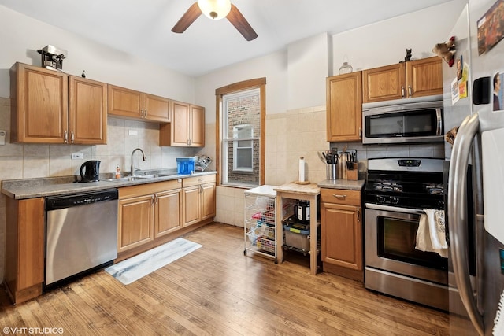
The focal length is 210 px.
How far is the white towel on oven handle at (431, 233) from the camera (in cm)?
158.2
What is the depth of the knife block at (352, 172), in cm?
249.2
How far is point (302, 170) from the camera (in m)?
2.816
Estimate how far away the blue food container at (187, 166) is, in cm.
362.2
